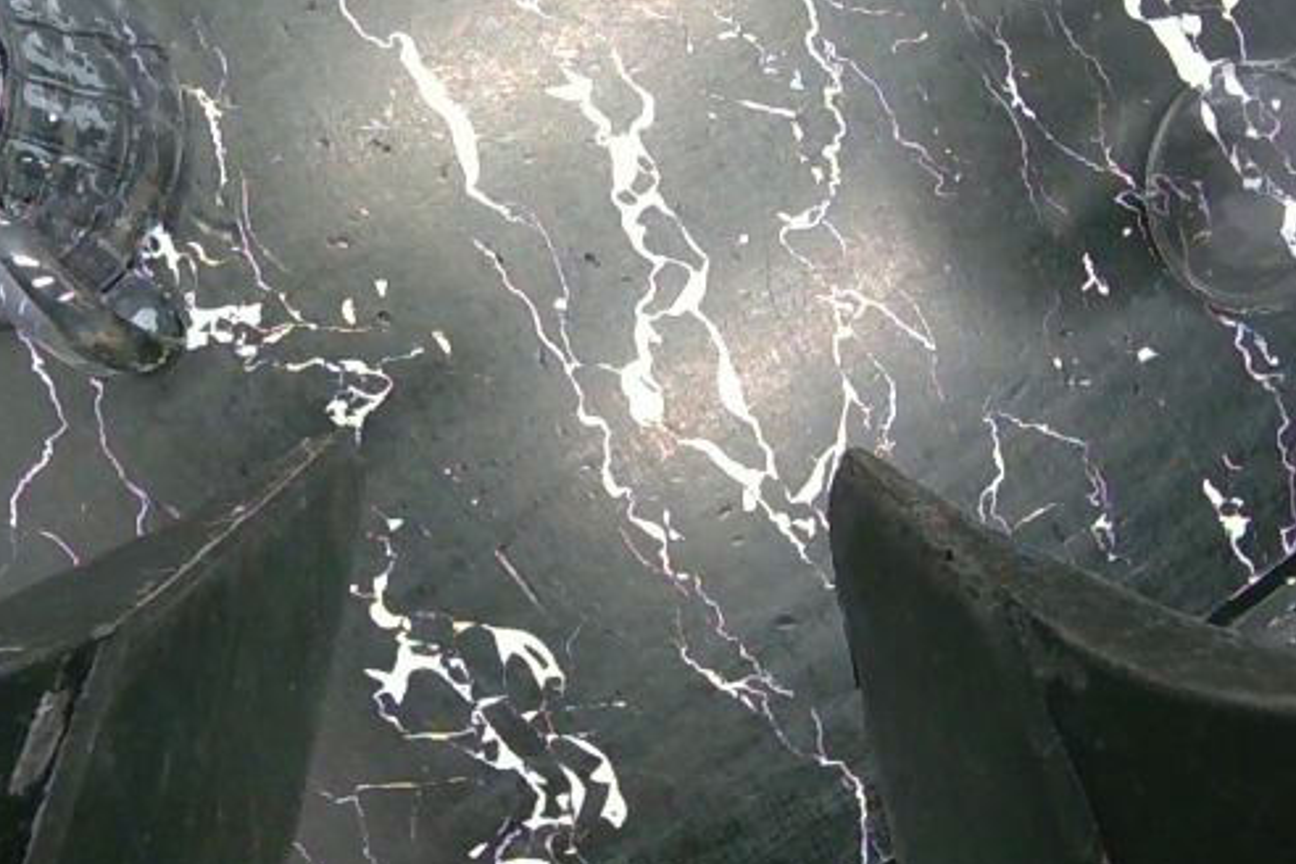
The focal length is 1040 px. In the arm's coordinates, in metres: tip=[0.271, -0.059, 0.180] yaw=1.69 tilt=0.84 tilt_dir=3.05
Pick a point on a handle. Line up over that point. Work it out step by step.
Handle: pixel (27, 285)
Spot straight below the gripper: (480, 369)
Gap right in the picture ≈ -0.101 m
Gap up in the picture ≈ 0.026 m
Picture right, in the arm's axes = (cos(yaw), sin(yaw)) = (cos(1.69), sin(1.69)) = (-0.119, 0.993)
Picture up, in the arm's axes = (-sin(yaw), cos(yaw)) = (-0.993, -0.119)
Move = gap right × picture right + gap up × picture up = -0.101 × (-0.119, 0.993) + 0.026 × (-0.993, -0.119) = (-0.014, -0.103) m
Target = tip + move = (0.271, -0.059) + (-0.014, -0.103) = (0.257, -0.162) m
Distance to move = √((-0.014)² + (-0.103)²) = 0.104 m
Lined up before moving (within 0.02 m)? 0.104 ≥ 0.02, so no
